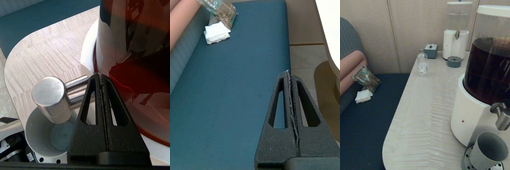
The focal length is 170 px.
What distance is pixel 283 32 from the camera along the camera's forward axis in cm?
99.4

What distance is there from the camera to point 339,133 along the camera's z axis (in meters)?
0.993

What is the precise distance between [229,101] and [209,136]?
0.157 metres

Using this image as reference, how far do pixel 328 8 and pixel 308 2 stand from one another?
1009 millimetres

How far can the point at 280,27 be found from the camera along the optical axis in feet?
3.347

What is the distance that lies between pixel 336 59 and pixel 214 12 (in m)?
0.899

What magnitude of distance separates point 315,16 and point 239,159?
4.496ft

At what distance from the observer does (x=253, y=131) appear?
1.919ft

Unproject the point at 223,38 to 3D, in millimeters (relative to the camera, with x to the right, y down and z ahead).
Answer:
(-180, -276, 1026)

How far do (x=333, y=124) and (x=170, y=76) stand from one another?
95.9cm

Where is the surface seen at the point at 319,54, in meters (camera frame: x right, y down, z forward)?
(0.607, -0.289, 1.536)

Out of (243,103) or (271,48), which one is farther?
(271,48)

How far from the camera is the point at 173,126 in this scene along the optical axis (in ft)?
2.157

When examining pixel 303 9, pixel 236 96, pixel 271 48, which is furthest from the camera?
pixel 303 9

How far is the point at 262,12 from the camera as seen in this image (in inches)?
46.40

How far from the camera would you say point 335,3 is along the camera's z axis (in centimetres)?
50.2

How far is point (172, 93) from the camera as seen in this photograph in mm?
786

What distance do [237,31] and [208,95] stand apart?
1.640 ft

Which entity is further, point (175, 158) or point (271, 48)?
point (271, 48)

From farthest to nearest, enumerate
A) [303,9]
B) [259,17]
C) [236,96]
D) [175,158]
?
1. [303,9]
2. [259,17]
3. [236,96]
4. [175,158]

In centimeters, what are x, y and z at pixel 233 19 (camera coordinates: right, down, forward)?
(-14.2, -43.7, 113.8)

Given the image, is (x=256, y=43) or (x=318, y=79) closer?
(x=256, y=43)

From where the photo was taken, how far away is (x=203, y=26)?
44.24 inches
